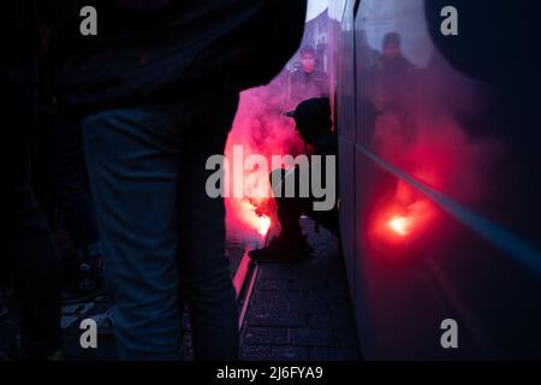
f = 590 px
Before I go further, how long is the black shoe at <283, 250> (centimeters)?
33 cm

